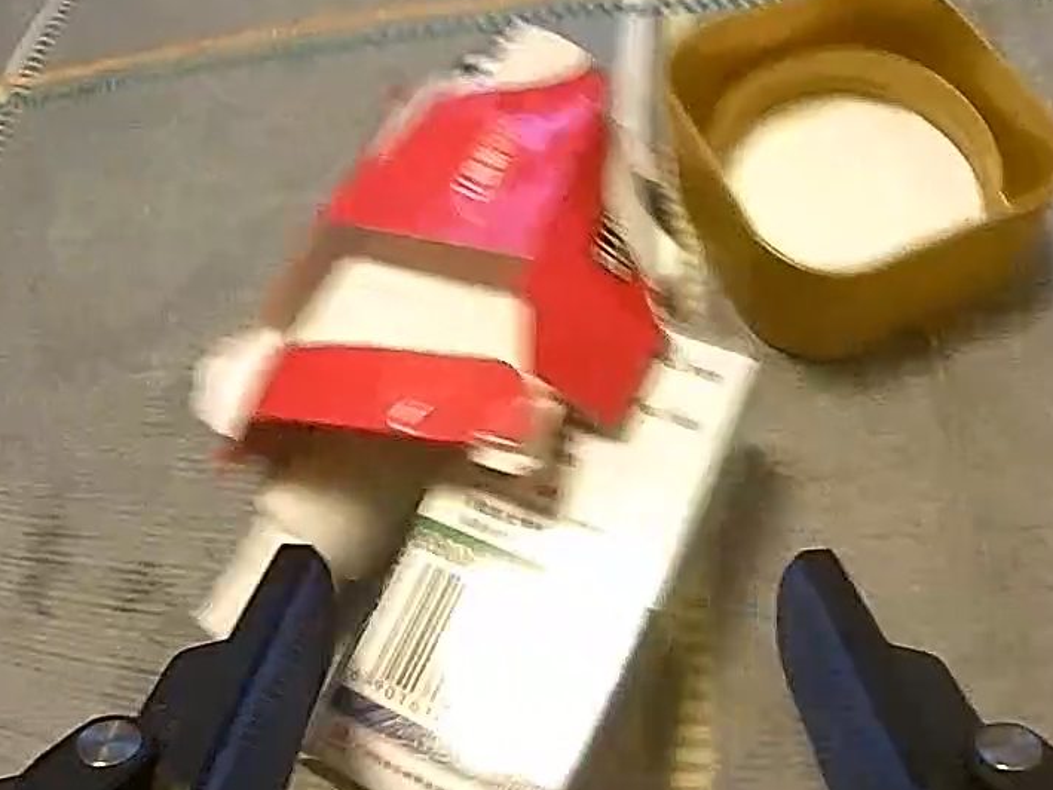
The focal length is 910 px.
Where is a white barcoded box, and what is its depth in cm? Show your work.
Location: (523, 636)
Edges: (413, 532), (659, 626)
Span in pixels = sqrt((659 - 413)^2 + (626 - 532)^2) = 263 px
True span: about 3.4 cm
Distance = focal length * true span / span in pixels = 910 * 3.4 / 263 = 11.8 cm
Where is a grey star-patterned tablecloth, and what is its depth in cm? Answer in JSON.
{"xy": [1016, 563], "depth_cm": 13.2}
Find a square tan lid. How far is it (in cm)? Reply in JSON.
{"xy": [865, 161], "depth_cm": 17.3}
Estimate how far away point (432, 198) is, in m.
0.132
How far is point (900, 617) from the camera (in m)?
0.132
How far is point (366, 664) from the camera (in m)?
0.110
